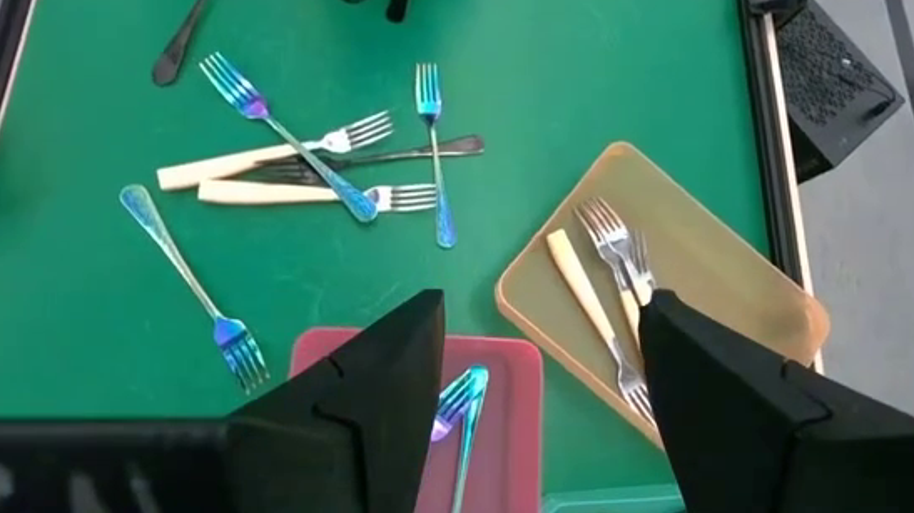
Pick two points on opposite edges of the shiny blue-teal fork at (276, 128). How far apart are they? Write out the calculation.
True span ≈ 21.6 cm
Edges: (205, 58), (370, 219)
Apparent span = sqrt((370 - 205)^2 + (219 - 58)^2) = 231 px
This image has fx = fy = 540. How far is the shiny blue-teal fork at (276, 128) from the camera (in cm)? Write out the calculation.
Depth = focal length * true span / apparent span = 540 * 21.6 / 231 = 50.5 cm
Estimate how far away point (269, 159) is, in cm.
47.6
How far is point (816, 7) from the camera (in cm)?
100.6
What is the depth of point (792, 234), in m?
0.55
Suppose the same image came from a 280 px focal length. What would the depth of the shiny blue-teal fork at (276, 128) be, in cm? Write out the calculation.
Depth = focal length * true span / apparent span = 280 * 21.6 / 231 = 26.2 cm
